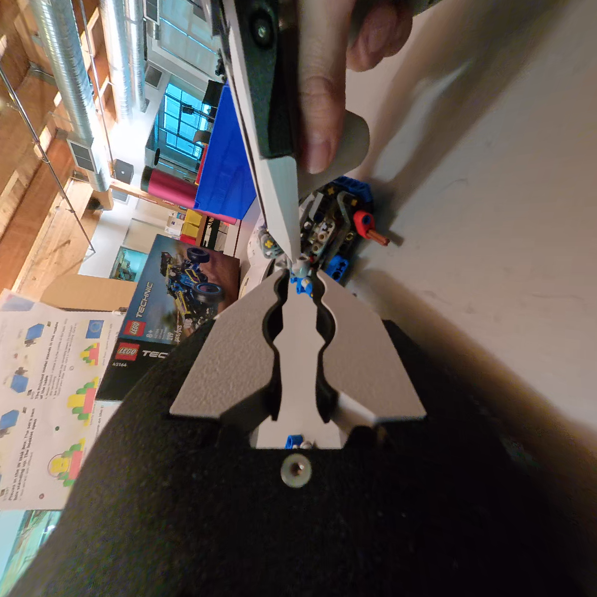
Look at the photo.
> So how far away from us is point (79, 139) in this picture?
416.2cm
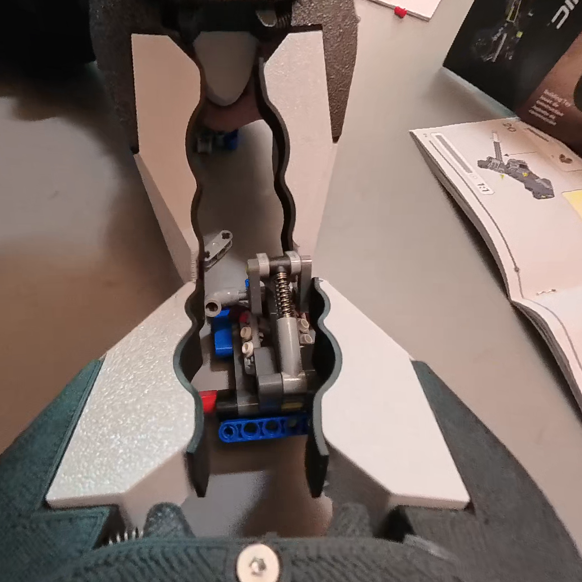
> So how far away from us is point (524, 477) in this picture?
6.7cm
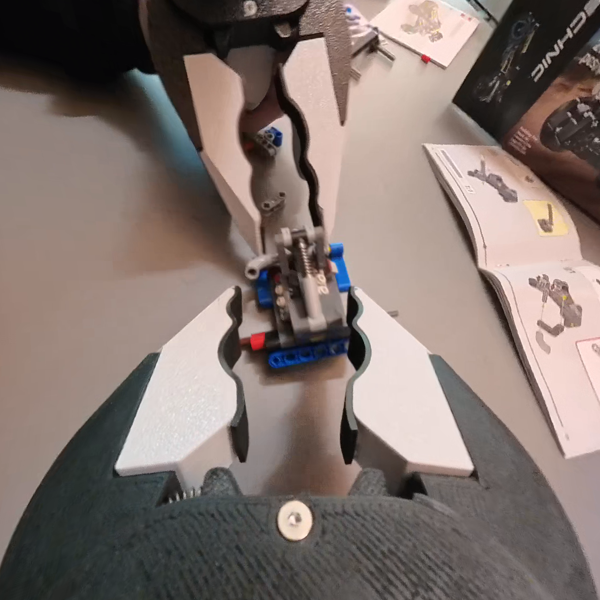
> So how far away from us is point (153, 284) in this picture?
18.2cm
